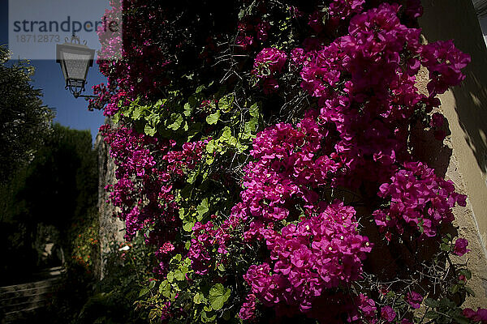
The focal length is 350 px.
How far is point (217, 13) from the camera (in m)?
2.189
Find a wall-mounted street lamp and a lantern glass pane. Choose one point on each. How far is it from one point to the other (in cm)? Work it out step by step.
Wall-mounted street lamp: at (75, 64), depth ≈ 372.6 cm
Lantern glass pane: at (75, 65), depth ≈ 372.6 cm
Gap in the image plane ≈ 1.2 cm
Depth gap = 372.6 − 372.6 = 0.0 cm
Total distance = √(gap in the image plane² + depth gap²) = √(1.2² + 0.0²) = 1.2 cm
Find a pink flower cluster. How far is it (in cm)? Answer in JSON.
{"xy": [417, 200], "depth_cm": 146.1}
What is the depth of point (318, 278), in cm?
140.9
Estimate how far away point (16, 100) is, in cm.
502.6
